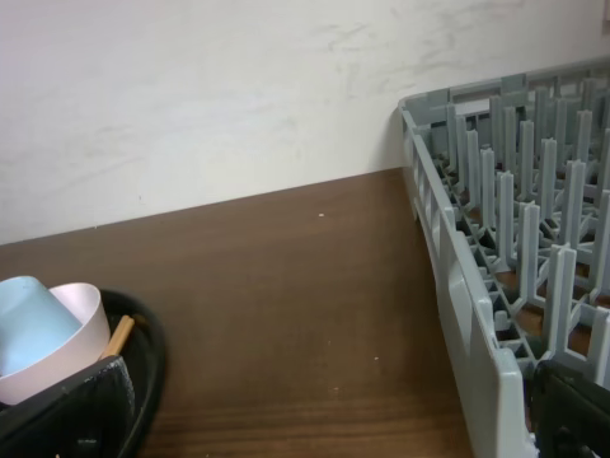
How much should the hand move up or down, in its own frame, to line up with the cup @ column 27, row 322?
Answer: Down 135 millimeters.
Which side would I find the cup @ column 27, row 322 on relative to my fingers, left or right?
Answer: Left.
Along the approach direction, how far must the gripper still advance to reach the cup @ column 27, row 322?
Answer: ~194 millimeters.
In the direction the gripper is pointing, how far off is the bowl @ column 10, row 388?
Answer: ~162 millimeters.
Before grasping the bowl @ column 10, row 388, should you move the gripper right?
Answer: No.
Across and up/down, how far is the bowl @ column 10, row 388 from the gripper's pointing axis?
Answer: Left 244 millimeters and down 174 millimeters.
